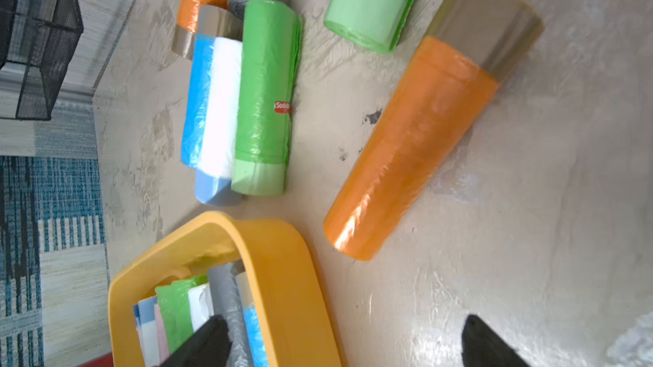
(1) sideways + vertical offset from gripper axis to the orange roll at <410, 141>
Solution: 33 millimetres right and 42 millimetres up
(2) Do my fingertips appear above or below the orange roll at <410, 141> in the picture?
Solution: below
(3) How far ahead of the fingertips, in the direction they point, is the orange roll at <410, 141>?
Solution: 72 millimetres
